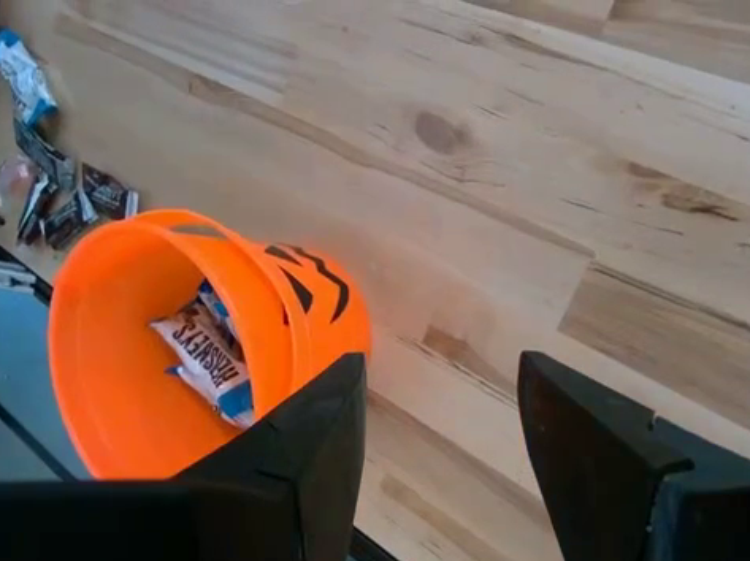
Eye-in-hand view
Operator: If you stood in front of the camera looking at it, would the dark brown candy bar near [114, 198] be on your left?
(A) no
(B) yes
Robot: A
Operator: To centre the dark brown candy bar near [114, 198] in a zoomed-in view, which direction should the image itself be dragged, right or left?
(A) left
(B) right
Robot: B
